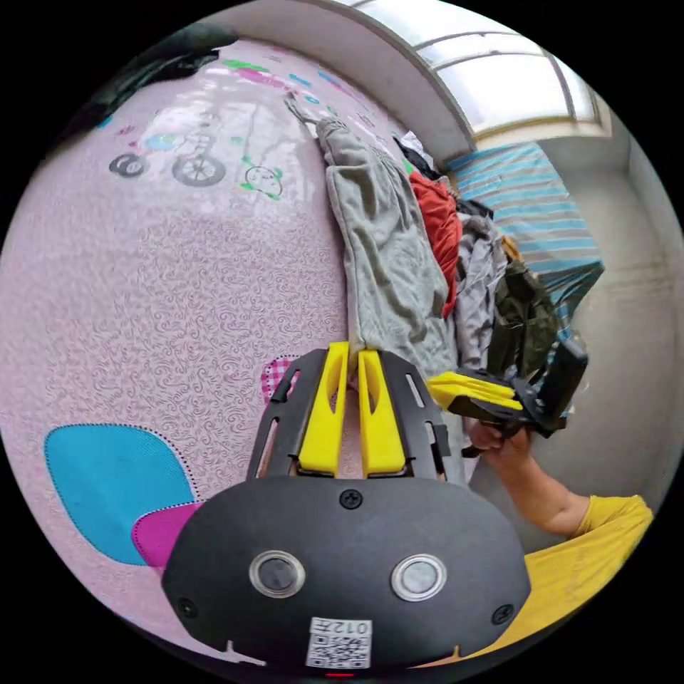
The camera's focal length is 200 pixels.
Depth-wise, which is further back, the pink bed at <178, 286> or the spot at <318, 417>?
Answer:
The pink bed at <178, 286>, by depth.
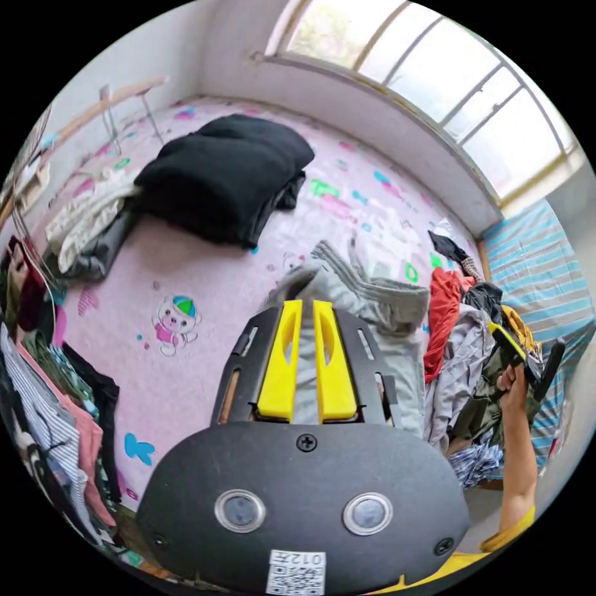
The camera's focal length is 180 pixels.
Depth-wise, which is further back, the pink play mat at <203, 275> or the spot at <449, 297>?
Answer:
The spot at <449, 297>, by depth.
